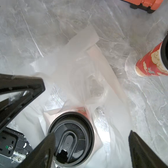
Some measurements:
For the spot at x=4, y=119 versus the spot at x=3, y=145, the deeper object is the spot at x=3, y=145.
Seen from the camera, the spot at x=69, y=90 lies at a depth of 361 mm.
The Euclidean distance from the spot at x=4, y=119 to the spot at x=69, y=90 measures 254 mm.
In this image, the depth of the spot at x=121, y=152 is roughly 336 mm.
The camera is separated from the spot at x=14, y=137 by 375 mm.
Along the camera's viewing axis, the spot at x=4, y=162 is 378 mm out.
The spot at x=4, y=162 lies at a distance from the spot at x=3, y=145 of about 59 mm.
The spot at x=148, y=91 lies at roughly 334 mm from the camera.
